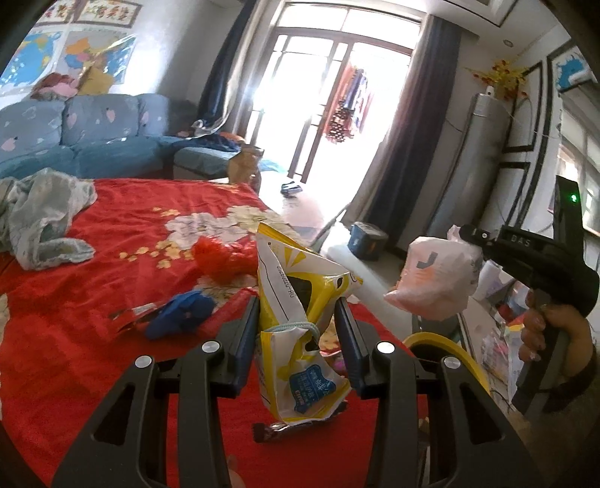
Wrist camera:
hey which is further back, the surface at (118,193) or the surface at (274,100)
surface at (274,100)
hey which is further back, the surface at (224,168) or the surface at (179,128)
surface at (179,128)
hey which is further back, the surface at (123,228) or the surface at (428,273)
surface at (123,228)
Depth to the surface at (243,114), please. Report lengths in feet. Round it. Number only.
8
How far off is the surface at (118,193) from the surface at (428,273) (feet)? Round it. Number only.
2
